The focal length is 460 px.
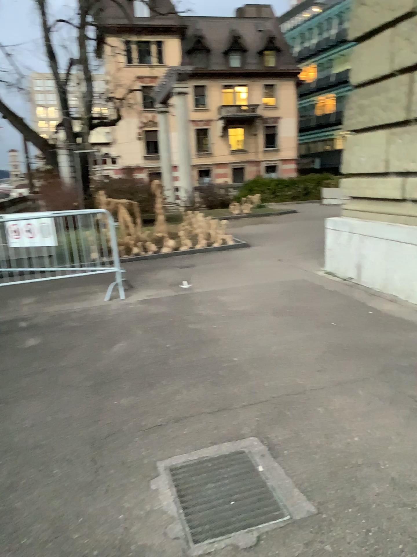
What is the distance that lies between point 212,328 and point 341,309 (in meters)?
1.30

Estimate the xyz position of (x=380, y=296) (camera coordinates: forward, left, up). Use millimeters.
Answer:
(4875, -1824, -248)

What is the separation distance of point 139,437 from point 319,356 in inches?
61.2

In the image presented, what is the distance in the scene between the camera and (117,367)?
366 cm

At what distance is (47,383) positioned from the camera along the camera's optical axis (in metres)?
3.49

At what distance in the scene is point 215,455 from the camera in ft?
7.93

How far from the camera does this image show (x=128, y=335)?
441cm

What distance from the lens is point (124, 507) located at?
210cm

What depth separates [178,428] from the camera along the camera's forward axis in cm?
270

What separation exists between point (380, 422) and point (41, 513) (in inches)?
70.9

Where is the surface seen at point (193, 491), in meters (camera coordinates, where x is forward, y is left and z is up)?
(2.16, 0.07, -1.02)

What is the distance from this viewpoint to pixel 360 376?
313 cm

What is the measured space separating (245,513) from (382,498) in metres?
0.60

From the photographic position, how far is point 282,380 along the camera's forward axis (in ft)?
10.5

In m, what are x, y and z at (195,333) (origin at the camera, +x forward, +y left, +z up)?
(4.32, 0.11, -0.57)

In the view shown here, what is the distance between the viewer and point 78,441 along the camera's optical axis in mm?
2662

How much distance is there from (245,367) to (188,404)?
0.66 metres

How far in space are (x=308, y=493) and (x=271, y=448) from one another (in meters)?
0.38
